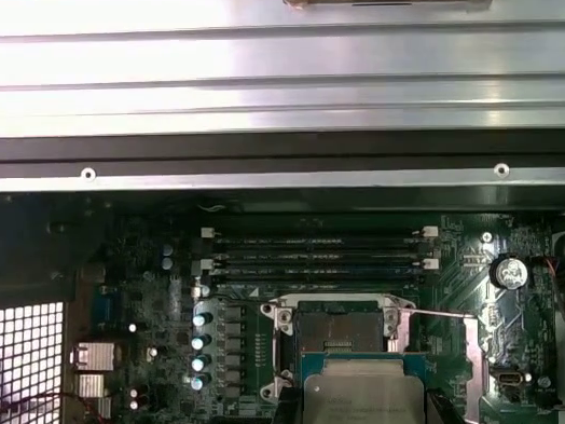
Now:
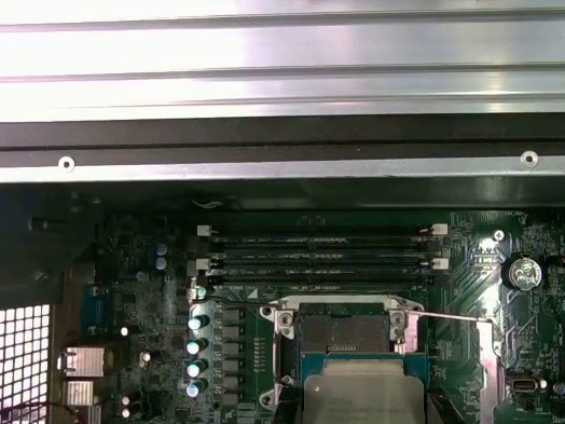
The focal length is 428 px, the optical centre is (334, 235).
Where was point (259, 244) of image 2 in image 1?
[260, 245]
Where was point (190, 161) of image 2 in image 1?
[199, 172]
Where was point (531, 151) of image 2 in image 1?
[502, 164]
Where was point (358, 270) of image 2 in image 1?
[353, 270]
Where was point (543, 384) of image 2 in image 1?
[528, 377]
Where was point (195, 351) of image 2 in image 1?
[199, 346]
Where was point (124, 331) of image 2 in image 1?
[132, 328]
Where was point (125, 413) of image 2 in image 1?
[133, 405]
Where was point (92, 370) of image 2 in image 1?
[102, 364]
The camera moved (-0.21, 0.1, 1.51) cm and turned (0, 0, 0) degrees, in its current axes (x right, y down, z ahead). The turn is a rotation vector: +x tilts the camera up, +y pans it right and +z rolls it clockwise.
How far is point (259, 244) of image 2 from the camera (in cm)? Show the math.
Same point in image 1: (260, 245)
Lens distortion: small
Without the rotation = (260, 245) rotated by (0, 0, 0) degrees = (260, 245)
Disparity in x = 260 - 259 = 1 px, too small to triangulate
Estimated depth: about 27.1 cm
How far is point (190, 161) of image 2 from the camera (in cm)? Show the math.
Same point in image 1: (199, 172)
Lens distortion: small
Without the rotation = (199, 172) rotated by (0, 0, 0) degrees = (199, 172)
Disparity in y = 172 - 161 = 11 px
Pixels from centre = 172 - 235 = -63 px
Depth = (focal length * move down - pixels from centre * move ahead) / disparity = (428 * 0.1 - (-63) * 1.51) / 11 = (42.8 - (-95.13)) / 11 = 137.93 / 11 = 12.5 cm
